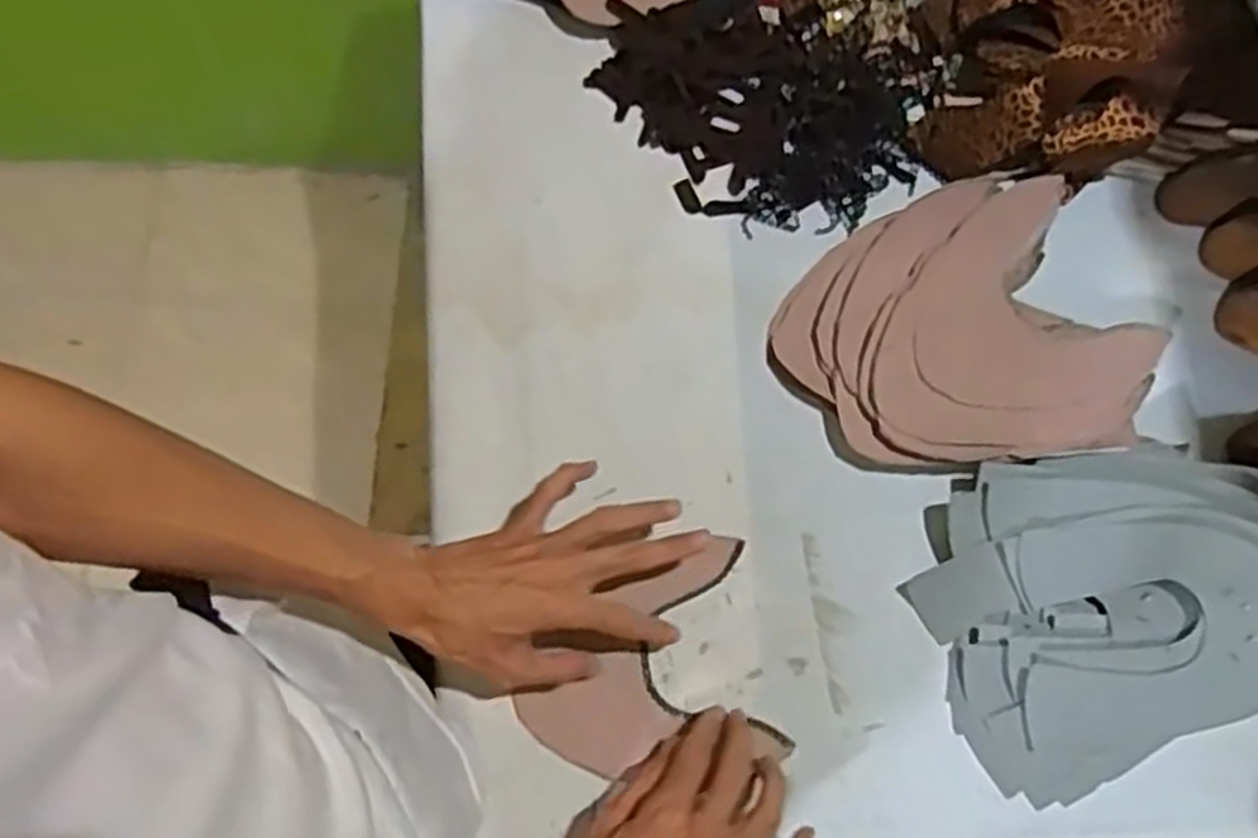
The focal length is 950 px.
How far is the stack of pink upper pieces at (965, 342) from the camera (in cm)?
67.3
